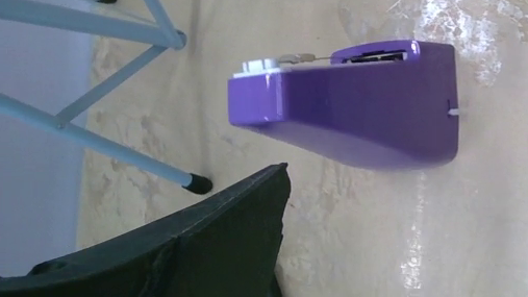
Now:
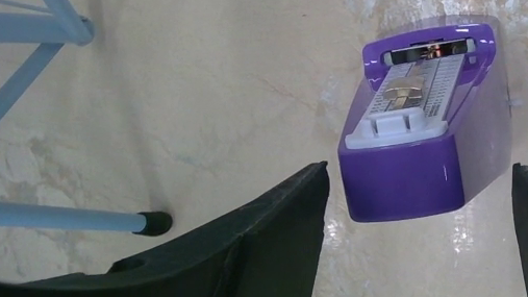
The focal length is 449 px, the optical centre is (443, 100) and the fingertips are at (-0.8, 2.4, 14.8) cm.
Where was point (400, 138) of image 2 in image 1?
[258, 72]
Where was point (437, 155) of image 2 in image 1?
[278, 84]
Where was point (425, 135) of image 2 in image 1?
[271, 71]
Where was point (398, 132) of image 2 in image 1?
[259, 70]
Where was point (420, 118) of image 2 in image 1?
[274, 62]
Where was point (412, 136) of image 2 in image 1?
[264, 71]
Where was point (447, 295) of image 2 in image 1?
[396, 279]
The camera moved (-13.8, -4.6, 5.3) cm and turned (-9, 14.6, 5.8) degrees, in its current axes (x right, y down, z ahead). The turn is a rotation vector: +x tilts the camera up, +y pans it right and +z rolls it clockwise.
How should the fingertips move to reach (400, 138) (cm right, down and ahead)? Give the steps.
In image 1: (258, 72)
Lens distortion: small
With the camera's turn undone = (258, 72) rotated by (9, -14.6, -5.8) degrees = (92, 18)
Disparity in x = 92 - 400 = -308 px
Pixels from centre = 92 - 443 = -351 px
Depth = (focal length · move right - pixels from centre · move ahead) / disparity = (449 · (-13.8) - (-351) · 5.3) / (-308) = (-6196.2 - (-1860.3)) / (-308) = -4335.9 / (-308) = 14.1 cm
Right of the camera = (x - centre x) · depth / focal length = (400 - 443) · 14.1 / 449 = -1.4 cm
Down from the camera = (y - centre y) · depth / focal length = (138 - 100) · 14.1 / 449 = 1.2 cm
From the fingertips = (right, down, depth) - fingertips = (-1.4, 1.2, 14.1) - (-0.8, 2.4, 14.8) = (-0.6, -1.2, -0.7) cm
Would closing now pinch that exact spot? maybe
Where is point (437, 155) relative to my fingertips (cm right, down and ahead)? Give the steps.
In image 1: (278, 84)
Lens distortion: small
With the camera's turn undone = (278, 84) rotated by (9, -14.6, -5.8) degrees = (122, 31)
Disparity in x = 122 - 437 = -315 px
Pixels from centre = 122 - 443 = -321 px
Depth = (focal length · move right - pixels from centre · move ahead) / disparity = (449 · (-13.8) - (-321) · 5.3) / (-315) = (-6196.2 - (-1701.3)) / (-315) = -4494.9 / (-315) = 14.3 cm
Right of the camera = (x - centre x) · depth / focal length = (437 - 443) · 14.3 / 449 = -0.2 cm
Down from the camera = (y - centre y) · depth / focal length = (155 - 100) · 14.3 / 449 = 1.8 cm
From the fingertips = (right, down, depth) - fingertips = (-0.2, 1.8, 14.3) - (-0.8, 2.4, 14.8) = (0.6, -0.6, -0.5) cm
Would closing now pinch that exact spot? yes
